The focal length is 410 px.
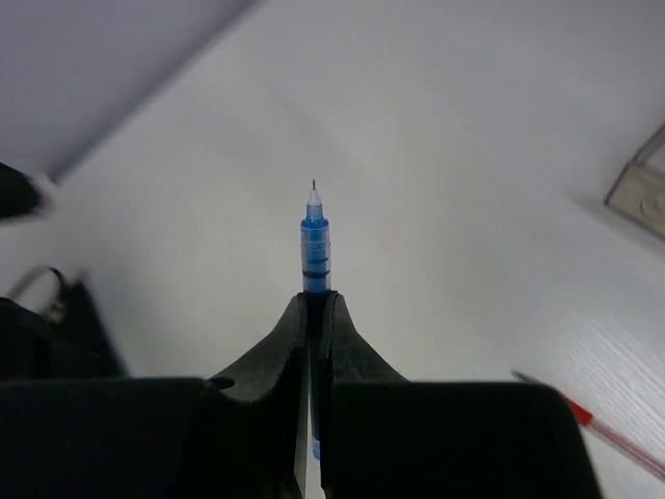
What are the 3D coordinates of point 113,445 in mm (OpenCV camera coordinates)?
(-17, 15, 31)

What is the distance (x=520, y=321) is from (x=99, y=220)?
455 millimetres

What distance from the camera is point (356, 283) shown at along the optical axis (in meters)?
0.357

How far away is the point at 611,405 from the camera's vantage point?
275mm

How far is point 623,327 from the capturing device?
0.942 ft

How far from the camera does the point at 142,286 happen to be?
426mm

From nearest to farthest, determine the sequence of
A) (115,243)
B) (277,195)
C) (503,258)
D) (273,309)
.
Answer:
(503,258) < (273,309) < (277,195) < (115,243)

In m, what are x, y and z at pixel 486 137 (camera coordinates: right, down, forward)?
(0.136, -0.102, 0.364)

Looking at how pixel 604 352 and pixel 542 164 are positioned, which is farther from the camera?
pixel 542 164

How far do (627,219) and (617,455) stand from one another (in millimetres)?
168

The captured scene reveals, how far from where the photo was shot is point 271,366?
3.31 inches

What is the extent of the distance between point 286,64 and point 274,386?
46.2 centimetres

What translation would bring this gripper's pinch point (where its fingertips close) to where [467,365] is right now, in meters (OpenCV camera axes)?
(0.106, 0.066, 0.161)

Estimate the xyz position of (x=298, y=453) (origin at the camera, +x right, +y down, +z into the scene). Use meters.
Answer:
(-0.007, 0.038, 0.078)

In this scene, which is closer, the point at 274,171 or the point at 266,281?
the point at 266,281

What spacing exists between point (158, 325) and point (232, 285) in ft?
0.287

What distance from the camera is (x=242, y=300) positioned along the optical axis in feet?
1.266

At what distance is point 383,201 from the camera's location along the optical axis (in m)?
0.374

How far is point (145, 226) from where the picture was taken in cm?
45.0

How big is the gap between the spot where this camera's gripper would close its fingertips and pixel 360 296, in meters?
0.206

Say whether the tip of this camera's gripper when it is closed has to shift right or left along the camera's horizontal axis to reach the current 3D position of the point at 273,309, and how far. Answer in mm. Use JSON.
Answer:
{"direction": "left", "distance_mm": 50}

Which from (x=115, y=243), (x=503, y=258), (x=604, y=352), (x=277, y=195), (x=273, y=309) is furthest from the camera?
(x=115, y=243)

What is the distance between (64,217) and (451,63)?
47.4 cm

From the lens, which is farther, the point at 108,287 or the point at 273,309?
the point at 108,287

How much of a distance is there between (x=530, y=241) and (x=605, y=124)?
0.120 metres

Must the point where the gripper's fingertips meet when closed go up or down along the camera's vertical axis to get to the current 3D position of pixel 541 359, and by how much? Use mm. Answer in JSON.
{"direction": "down", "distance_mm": 58}

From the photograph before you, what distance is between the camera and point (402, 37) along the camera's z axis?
42.8cm
